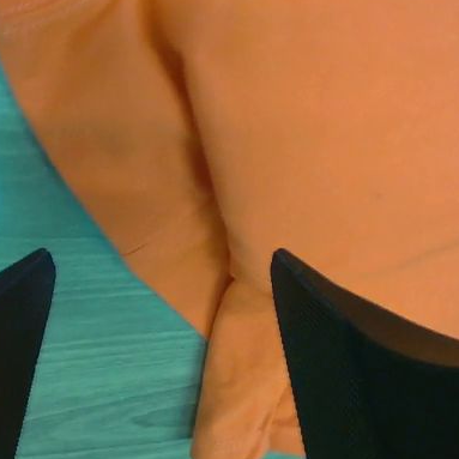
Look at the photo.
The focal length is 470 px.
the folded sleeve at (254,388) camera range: 249 millimeters
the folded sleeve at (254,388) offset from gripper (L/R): 46 millimeters right
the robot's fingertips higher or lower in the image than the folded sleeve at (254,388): higher
